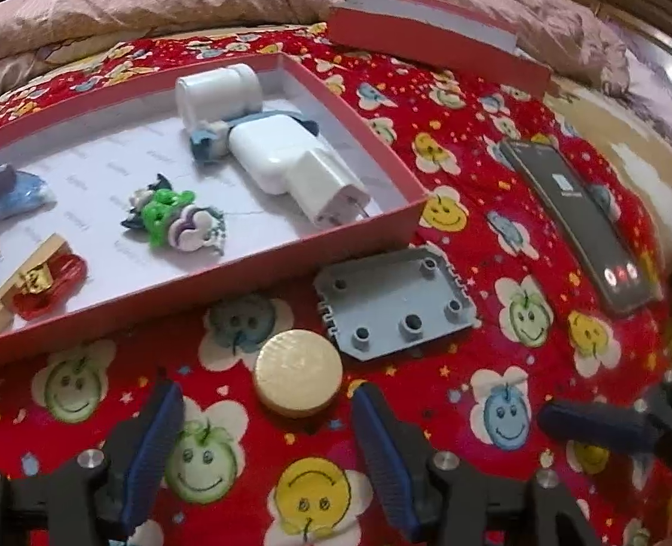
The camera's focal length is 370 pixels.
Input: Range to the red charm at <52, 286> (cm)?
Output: about 12.3 cm
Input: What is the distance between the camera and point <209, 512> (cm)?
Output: about 9.6 cm
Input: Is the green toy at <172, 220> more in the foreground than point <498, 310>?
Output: yes
